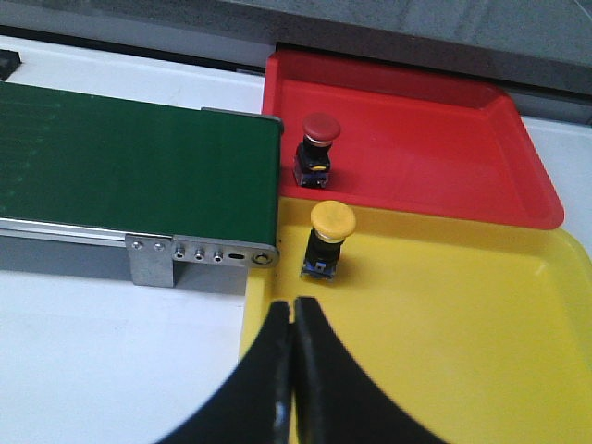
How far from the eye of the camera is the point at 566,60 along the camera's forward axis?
0.568m

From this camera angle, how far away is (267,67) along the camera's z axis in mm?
562

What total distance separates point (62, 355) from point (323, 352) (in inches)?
12.40

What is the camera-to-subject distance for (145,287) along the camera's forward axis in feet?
1.259

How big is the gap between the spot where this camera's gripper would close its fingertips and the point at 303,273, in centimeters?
28.8

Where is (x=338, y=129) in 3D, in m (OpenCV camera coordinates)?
(0.043, -0.079, 0.436)

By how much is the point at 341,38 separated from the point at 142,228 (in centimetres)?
35.1

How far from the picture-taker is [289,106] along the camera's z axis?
22.39 inches

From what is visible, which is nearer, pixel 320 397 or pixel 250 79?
pixel 320 397

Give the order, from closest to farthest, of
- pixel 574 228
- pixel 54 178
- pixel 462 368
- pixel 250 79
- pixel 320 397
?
1. pixel 320 397
2. pixel 54 178
3. pixel 462 368
4. pixel 574 228
5. pixel 250 79

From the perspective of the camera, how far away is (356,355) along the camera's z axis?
372 millimetres

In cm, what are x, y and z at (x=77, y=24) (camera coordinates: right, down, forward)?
(-26.2, -22.6, 55.7)

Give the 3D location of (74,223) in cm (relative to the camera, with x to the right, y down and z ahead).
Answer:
(-15.7, 0.9, 33.0)

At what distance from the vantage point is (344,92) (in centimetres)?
60.6

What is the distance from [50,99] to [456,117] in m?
0.480

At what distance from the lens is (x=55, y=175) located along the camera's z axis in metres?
0.353

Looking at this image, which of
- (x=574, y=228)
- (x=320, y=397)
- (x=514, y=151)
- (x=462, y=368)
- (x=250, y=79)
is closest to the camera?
(x=320, y=397)

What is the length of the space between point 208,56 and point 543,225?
43.8cm

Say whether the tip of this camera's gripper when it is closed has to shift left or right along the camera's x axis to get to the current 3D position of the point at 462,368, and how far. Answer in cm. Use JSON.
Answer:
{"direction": "right", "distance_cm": 13.7}

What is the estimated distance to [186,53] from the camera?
58.7cm

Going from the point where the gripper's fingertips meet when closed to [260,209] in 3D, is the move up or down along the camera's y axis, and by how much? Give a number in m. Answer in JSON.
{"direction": "up", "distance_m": 0.033}

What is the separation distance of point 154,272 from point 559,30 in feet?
2.018

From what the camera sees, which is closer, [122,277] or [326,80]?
[122,277]

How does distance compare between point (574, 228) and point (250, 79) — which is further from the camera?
point (250, 79)

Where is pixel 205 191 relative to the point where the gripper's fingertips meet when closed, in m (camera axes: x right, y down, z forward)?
(-0.074, -0.048, 0.252)

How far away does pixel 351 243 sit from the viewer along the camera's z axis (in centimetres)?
44.7

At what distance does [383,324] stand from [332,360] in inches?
12.84
